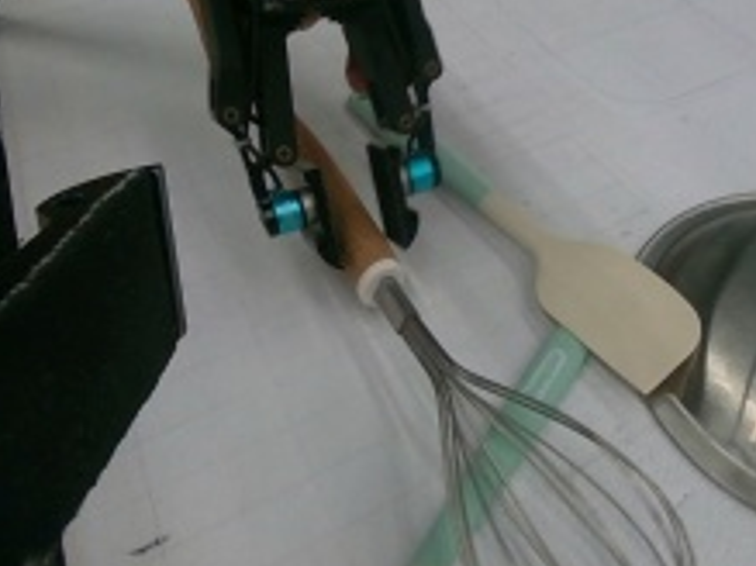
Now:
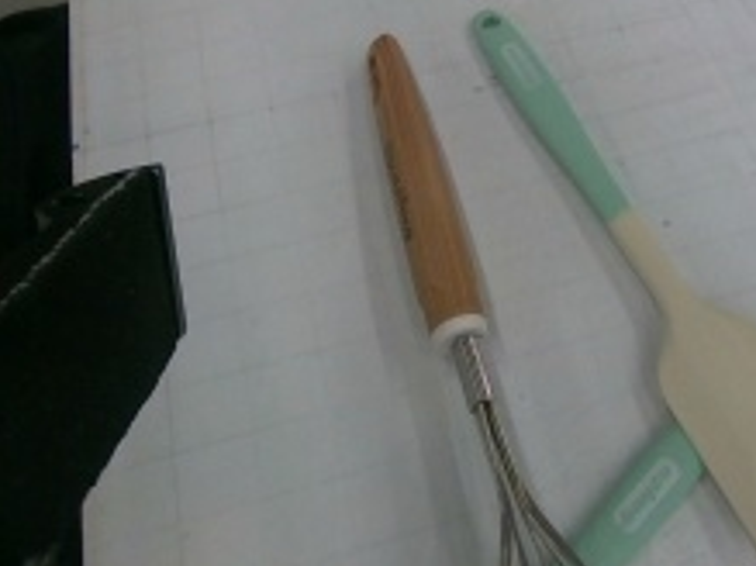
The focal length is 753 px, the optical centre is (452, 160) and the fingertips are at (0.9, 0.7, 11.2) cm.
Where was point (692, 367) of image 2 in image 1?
[561, 282]
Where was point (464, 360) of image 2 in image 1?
[386, 298]
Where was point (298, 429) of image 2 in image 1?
[253, 398]
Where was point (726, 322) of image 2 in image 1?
[584, 250]
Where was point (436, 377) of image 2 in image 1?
[367, 335]
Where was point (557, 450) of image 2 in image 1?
[472, 365]
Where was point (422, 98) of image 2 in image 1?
[319, 149]
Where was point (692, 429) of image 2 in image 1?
[571, 325]
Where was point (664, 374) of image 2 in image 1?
[541, 293]
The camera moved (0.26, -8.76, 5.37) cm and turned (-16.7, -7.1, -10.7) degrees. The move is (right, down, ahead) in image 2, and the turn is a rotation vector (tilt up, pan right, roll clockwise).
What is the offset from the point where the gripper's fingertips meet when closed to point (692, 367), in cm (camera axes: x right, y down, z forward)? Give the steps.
Match in image 1: (561, 282)
Lens distortion: small
With the camera's turn undone = (561, 282) rotated by (16.7, 7.1, 10.7) degrees = (653, 90)
Parallax in y = 90 − 367 = -277 px
Pixels from centre = 90 − 160 = -70 px
Depth = (focal length × move down − pixels from centre × move ahead) ÷ parallax = (753 × (-8.76) − (-70) × 5.37) ÷ (-277) = (-6596.28 − (-375.9)) ÷ (-277) = -6220.38 ÷ (-277) = 22.5 cm
Right of the camera = (x − centre x) × depth ÷ focal length = (692 − 452) × 22.5 ÷ 753 = 7.2 cm
Down from the camera = (y − centre y) × depth ÷ focal length = (367 − 160) × 22.5 ÷ 753 = 6.2 cm
Offset = (right, down, depth) − fingertips = (7.2, 6.2, 22.5) − (0.9, 0.7, 11.2) = (6.3, 5.5, 11.3) cm
If I closed now, would that point be between the fingertips? no
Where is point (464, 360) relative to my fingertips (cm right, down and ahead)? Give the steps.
Match in image 1: (386, 298)
Lens distortion: small
With the camera's turn undone = (386, 298) rotated by (16.7, 7.1, 10.7) degrees = (476, 72)
Parallax in y = 72 − 360 = -288 px
Pixels from centre = 72 − 160 = -88 px
Depth = (focal length × move down − pixels from centre × move ahead) ÷ parallax = (753 × (-8.76) − (-88) × 5.37) ÷ (-288) = (-6596.28 − (-472.56)) ÷ (-288) = -6123.72 ÷ (-288) = 21.3 cm
Right of the camera = (x − centre x) × depth ÷ focal length = (464 − 452) × 21.3 ÷ 753 = 0.3 cm
Down from the camera = (y − centre y) × depth ÷ focal length = (360 − 160) × 21.3 ÷ 753 = 5.7 cm
Offset = (right, down, depth) − fingertips = (0.3, 5.7, 21.3) − (0.9, 0.7, 11.2) = (-0.6, 5.0, 10.1) cm
If I closed now, would that point be between the fingertips? no
